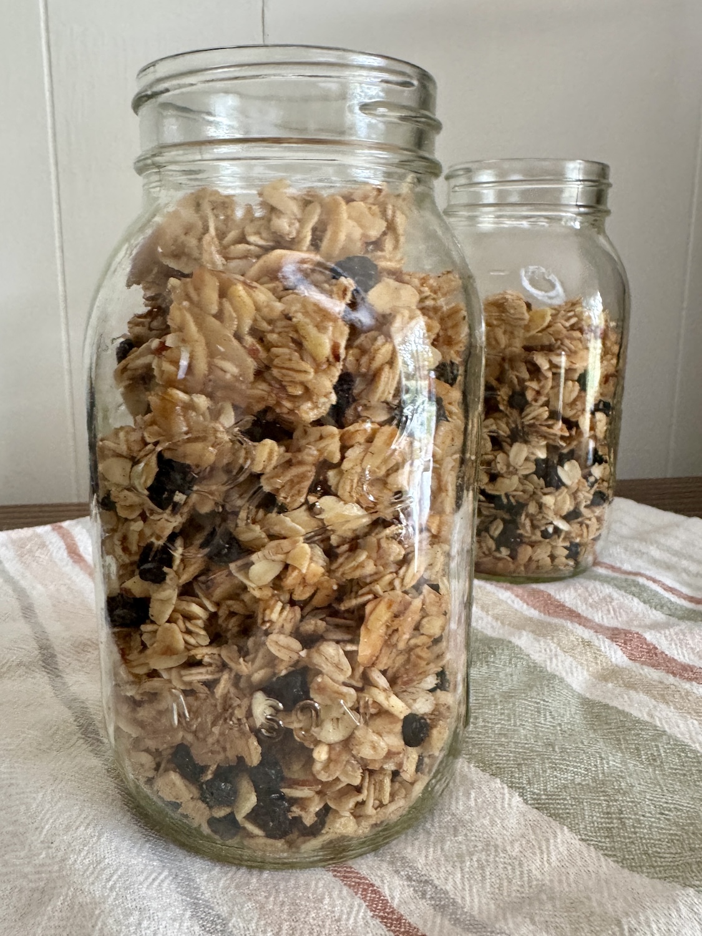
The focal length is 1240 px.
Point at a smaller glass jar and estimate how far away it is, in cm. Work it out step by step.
Location: (543, 357)
Edges: (539, 159), (550, 578)
Apparent size = sqrt((550 - 539)^2 + (578 - 159)^2) = 419 px
Actual size: about 20.2 cm
Depth = focal length * actual size / apparent size = 1240 * 20.2 / 419 = 59.8 cm
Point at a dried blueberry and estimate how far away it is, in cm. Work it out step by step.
Location: (170, 481)
Edges: (155, 507), (181, 462)
Apparent size = sqrt((181 - 155)^2 + (507 - 462)^2) = 52 px
Actual size: about 1.5 cm
Depth = focal length * actual size / apparent size = 1240 * 1.5 / 52 = 35.8 cm
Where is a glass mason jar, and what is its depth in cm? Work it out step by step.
Location: (286, 456)
Edges: (286, 52), (286, 866)
Apparent size = 866 - 52 = 814 px
Actual size: about 23.7 cm
Depth = focal length * actual size / apparent size = 1240 * 23.7 / 814 = 36.1 cm
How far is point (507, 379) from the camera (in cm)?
58.5
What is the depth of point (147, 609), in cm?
36.7
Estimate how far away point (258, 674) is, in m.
0.355
